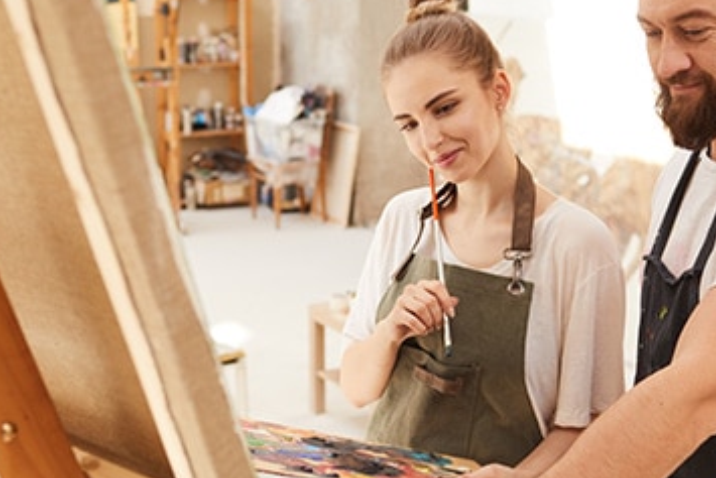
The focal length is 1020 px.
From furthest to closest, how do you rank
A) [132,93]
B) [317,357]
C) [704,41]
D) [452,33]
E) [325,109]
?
1. [325,109]
2. [317,357]
3. [452,33]
4. [704,41]
5. [132,93]

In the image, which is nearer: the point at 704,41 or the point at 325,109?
the point at 704,41

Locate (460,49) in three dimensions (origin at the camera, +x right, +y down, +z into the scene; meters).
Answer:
(0.16, -0.30, 1.61)

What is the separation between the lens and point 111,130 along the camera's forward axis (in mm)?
571

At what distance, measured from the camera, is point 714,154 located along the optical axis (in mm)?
1475

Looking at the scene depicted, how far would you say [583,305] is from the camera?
150 cm

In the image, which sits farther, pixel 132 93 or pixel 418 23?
pixel 418 23

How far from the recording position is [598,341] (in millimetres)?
1507

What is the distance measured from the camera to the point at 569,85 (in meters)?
5.07

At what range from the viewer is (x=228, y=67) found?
29.6 feet

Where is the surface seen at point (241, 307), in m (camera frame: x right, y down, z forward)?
(-0.69, 0.40, 6.00)

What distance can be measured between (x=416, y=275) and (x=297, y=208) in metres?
7.17

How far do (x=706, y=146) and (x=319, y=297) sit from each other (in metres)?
4.84

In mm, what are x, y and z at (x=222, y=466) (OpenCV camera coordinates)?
(-88, 148, 657)

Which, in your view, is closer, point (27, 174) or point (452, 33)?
point (27, 174)

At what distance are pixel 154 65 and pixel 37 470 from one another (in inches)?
326

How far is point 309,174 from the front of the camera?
836cm

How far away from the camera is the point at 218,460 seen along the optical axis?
2.15 ft

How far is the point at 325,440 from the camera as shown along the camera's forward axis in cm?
133

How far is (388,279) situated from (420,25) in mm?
426

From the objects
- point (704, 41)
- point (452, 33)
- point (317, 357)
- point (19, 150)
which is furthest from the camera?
point (317, 357)

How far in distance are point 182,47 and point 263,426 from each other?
7.74m

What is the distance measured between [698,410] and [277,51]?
27.9ft
